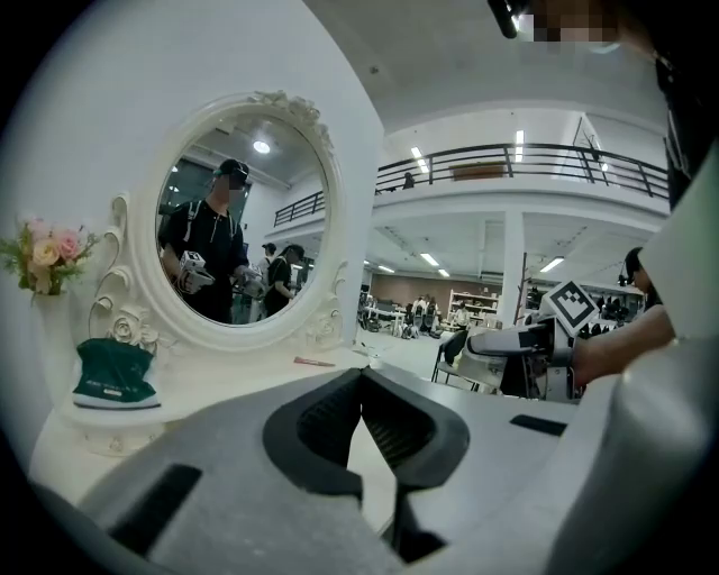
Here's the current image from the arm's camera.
Point to the tabletop. <224, 386>
